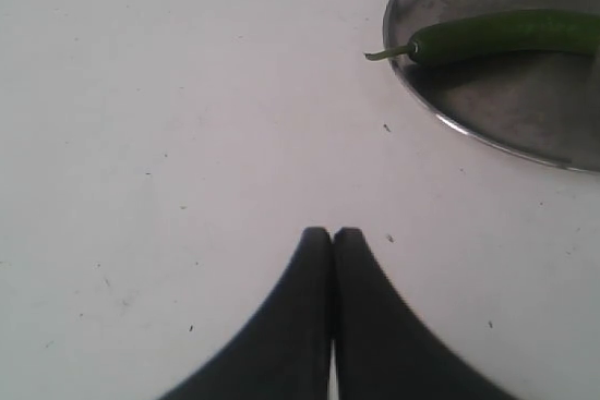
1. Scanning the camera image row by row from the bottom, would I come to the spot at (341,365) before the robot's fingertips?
yes
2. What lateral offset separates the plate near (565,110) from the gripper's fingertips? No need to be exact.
right by 14 cm
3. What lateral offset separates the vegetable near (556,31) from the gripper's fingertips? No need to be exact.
right by 14 cm
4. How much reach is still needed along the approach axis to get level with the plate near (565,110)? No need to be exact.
20 cm
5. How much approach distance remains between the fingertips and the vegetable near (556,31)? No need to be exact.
23 cm
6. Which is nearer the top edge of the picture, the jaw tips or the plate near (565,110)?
the plate near (565,110)
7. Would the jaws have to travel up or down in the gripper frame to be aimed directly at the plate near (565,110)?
down
